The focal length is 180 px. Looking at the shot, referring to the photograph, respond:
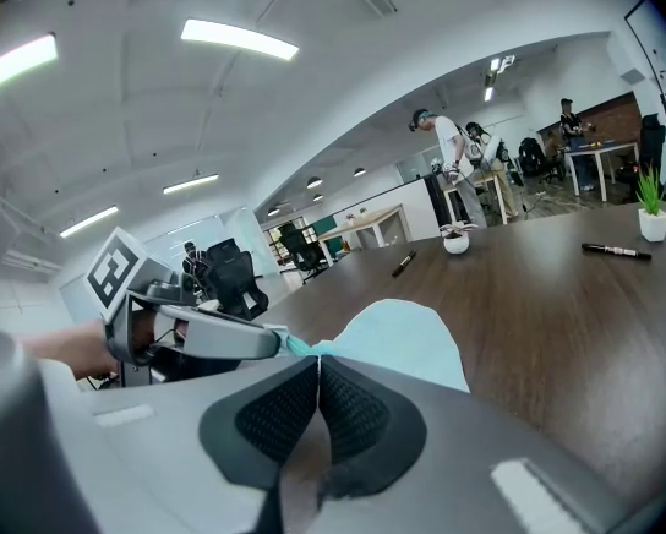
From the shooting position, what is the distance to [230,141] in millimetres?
3159

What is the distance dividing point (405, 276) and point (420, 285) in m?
0.071

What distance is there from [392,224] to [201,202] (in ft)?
14.849

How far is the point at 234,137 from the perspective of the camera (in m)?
3.117

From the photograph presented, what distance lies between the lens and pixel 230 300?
150.0cm

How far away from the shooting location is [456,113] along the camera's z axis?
3.156 metres

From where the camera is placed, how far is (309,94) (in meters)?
2.422

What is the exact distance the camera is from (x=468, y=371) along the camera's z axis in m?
0.161

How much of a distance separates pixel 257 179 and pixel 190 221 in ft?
6.545

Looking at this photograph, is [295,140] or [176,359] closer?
[176,359]

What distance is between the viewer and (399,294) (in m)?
0.373

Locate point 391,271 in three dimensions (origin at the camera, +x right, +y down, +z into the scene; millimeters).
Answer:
(160, 12, 499)

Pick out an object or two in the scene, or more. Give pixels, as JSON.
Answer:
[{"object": "pouch", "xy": [408, 334]}]

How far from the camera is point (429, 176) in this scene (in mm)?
2193

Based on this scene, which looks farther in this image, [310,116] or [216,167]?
[216,167]

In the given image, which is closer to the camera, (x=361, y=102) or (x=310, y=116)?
(x=361, y=102)

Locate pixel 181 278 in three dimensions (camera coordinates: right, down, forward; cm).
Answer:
(-15.6, 1.2, 15.7)

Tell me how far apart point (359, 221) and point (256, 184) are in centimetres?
352.2
